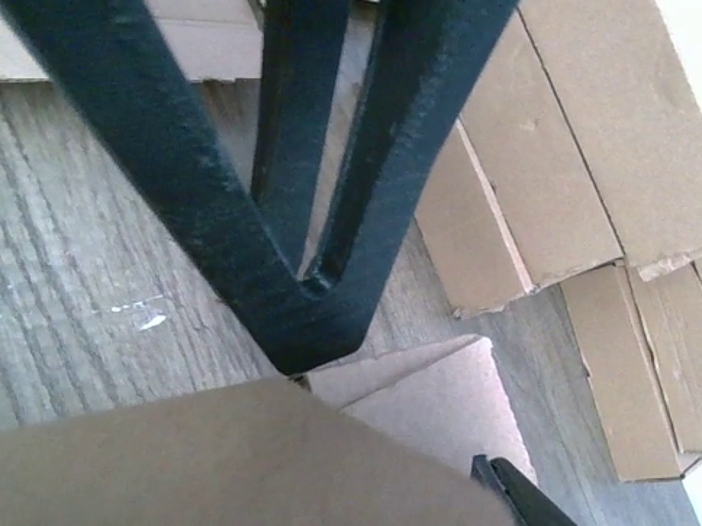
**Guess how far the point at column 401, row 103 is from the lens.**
7.1cm

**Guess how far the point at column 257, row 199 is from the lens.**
10.7cm

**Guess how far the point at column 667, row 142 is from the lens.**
27.6cm

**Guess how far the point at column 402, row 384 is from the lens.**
9.5cm

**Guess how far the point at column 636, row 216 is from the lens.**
29.7cm

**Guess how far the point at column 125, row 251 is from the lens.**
26.0cm

